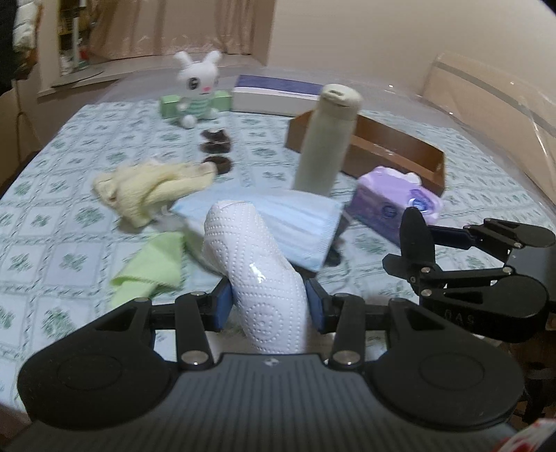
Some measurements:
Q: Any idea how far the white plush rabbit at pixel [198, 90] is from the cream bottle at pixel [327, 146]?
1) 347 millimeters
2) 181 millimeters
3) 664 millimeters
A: 1)
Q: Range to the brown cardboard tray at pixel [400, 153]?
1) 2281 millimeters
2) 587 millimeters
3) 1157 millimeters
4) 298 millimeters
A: 2)
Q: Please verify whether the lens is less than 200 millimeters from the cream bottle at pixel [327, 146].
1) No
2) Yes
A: 1)
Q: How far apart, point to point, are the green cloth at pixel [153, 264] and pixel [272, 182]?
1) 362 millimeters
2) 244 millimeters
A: 2)
